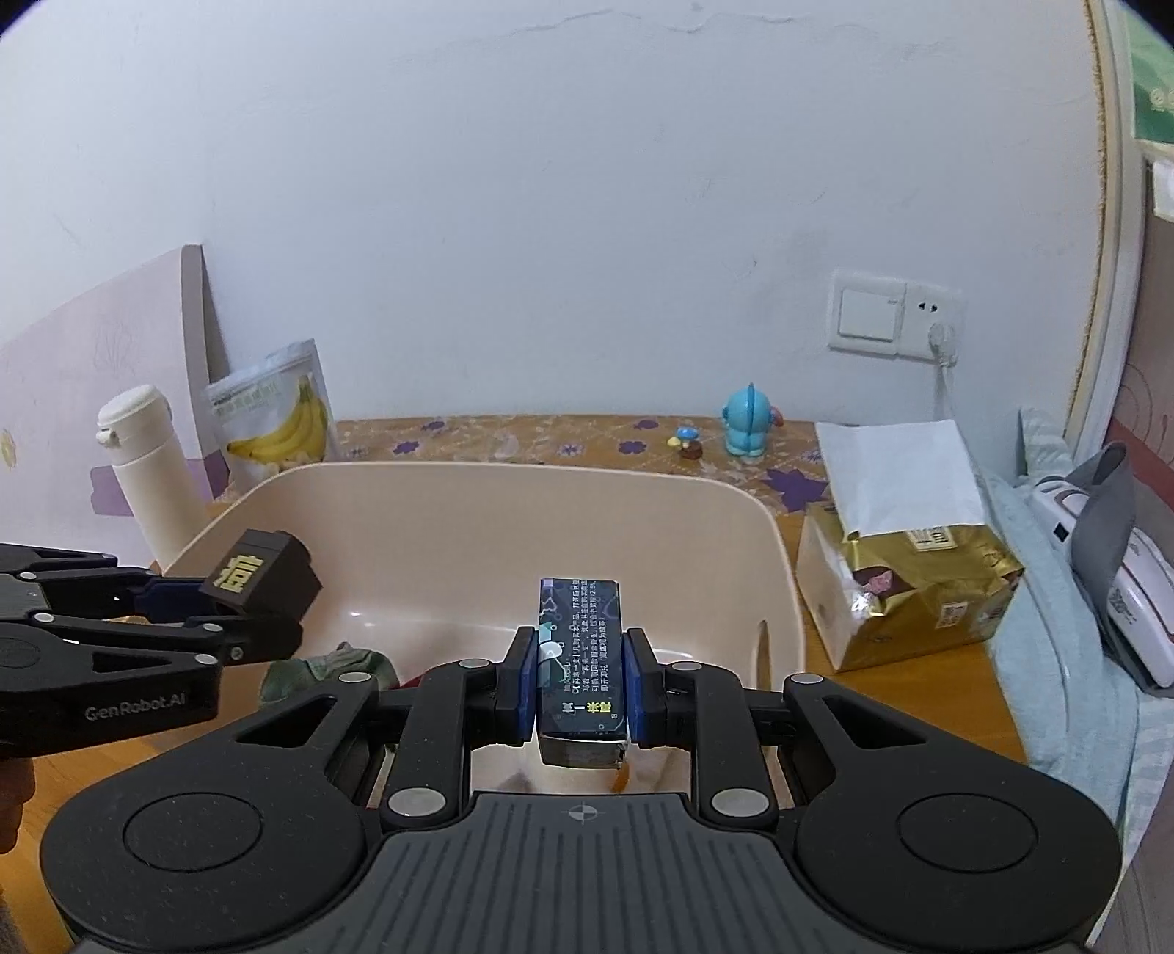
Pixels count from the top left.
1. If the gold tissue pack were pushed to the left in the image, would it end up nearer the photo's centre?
yes
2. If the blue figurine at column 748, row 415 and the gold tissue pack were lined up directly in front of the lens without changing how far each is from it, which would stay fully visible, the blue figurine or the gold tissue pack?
the gold tissue pack
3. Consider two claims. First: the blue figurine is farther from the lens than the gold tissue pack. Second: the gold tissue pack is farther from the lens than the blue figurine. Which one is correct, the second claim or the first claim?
the first claim
